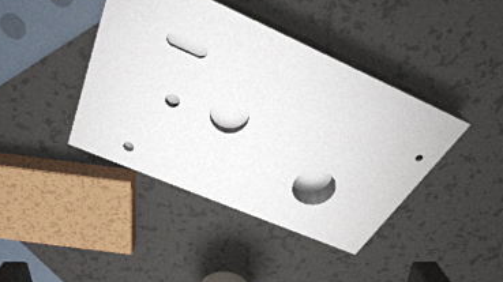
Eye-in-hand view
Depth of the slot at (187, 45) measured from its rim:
0.4 cm
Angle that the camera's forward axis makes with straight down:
29°
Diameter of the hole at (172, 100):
0.8 cm
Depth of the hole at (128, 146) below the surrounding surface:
0.4 cm
